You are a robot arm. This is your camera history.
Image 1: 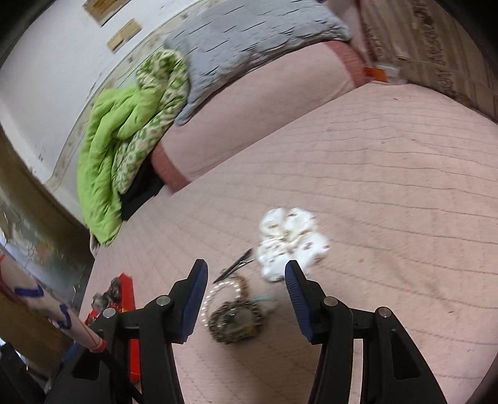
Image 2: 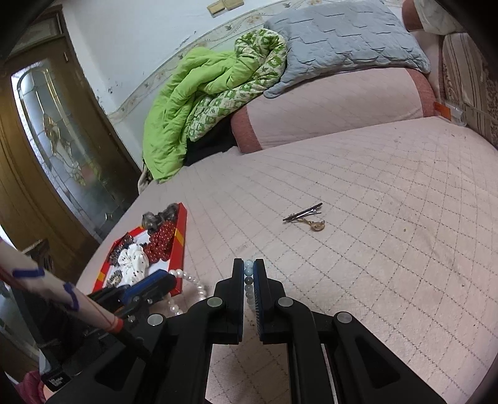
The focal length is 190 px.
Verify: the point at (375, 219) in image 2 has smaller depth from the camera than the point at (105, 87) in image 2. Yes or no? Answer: Yes
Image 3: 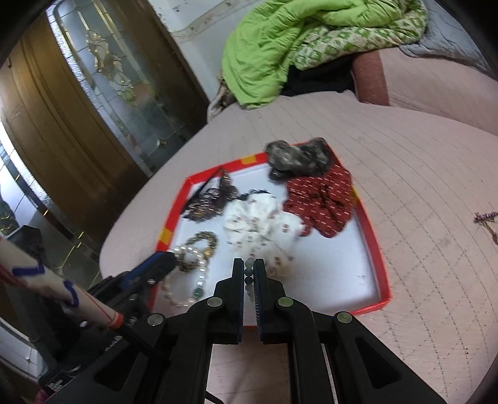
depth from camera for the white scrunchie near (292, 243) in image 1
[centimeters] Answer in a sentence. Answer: The camera is 20.1 cm from the white scrunchie near (292, 243) in image 1.
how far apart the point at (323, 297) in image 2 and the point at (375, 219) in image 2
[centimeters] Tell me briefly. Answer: Approximately 13.6 cm.
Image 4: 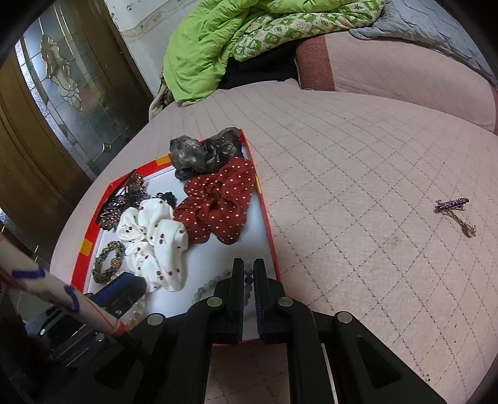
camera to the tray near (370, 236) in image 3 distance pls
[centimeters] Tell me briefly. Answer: That's 15.4 cm.
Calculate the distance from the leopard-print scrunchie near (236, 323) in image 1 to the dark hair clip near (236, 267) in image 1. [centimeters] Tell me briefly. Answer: 8.1 cm
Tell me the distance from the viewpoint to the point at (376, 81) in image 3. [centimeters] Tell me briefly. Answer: Its depth is about 34.2 cm.
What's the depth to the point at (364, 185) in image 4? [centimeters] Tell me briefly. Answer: Maybe 17.9 cm.
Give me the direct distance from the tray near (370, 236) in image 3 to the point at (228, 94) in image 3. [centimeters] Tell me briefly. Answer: About 76.0 cm apart.
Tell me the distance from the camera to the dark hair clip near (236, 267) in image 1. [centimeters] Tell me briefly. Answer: 25.3 cm from the camera.
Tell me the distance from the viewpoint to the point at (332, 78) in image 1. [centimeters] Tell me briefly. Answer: Roughly 41.1 cm from the viewpoint.
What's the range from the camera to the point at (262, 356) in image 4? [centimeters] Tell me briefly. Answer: It's about 10.8 cm away.
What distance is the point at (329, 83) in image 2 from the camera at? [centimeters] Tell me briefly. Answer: 46.4 cm or so.
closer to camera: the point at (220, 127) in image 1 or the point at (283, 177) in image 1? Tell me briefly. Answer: The nearer one is the point at (283, 177) in image 1.
